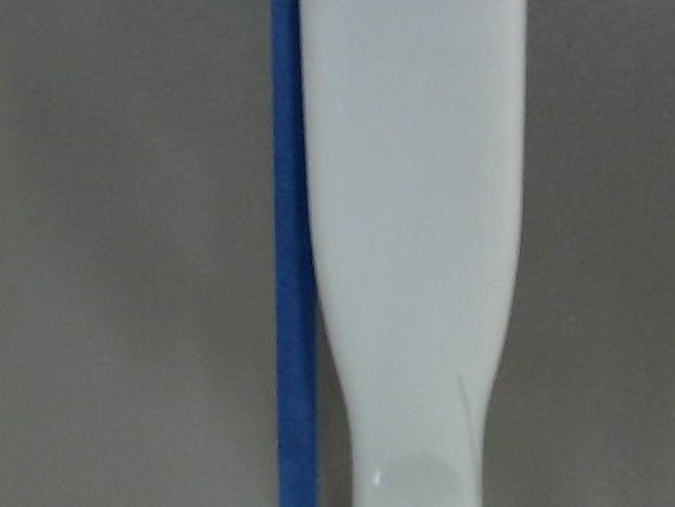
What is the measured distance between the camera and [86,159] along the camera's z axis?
0.187 metres

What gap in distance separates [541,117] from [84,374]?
5.14 inches

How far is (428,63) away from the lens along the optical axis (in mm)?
117

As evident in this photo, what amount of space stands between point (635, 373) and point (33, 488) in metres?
0.157

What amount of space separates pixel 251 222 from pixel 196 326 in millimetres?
30

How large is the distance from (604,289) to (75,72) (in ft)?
0.458

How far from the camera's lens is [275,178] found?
184mm

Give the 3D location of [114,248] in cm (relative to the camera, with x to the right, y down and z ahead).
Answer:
(-5.5, -0.1, 18.9)

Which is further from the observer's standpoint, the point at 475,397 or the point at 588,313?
the point at 588,313

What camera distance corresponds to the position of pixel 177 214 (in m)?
0.187

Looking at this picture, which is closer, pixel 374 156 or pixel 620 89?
pixel 374 156

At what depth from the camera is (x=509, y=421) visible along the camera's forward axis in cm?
18.7

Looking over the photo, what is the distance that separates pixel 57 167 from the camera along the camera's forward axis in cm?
18.8

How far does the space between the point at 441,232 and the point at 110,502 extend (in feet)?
0.418

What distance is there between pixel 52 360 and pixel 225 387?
1.75 inches

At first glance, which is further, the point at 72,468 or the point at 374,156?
the point at 72,468

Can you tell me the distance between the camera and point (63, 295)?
19.1cm

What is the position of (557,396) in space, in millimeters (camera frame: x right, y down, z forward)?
(55, 36, 186)

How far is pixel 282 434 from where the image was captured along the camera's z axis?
19.0 cm

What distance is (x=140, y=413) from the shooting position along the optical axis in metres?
0.193

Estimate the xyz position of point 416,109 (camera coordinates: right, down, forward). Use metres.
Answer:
(0.012, -0.023, 0.117)
